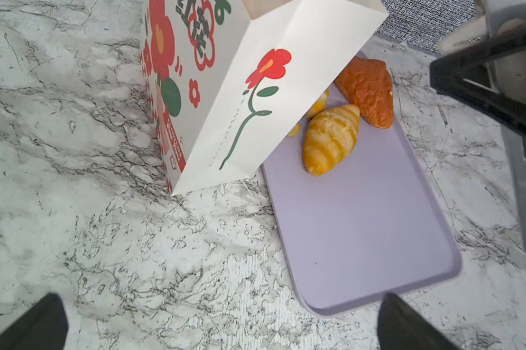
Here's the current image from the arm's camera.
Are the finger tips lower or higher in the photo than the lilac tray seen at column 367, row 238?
Lower.
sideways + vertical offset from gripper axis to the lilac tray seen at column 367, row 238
Right: 20.4 cm; down: 22.7 cm.
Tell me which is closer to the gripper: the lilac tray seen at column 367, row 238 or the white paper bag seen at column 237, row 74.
The white paper bag.
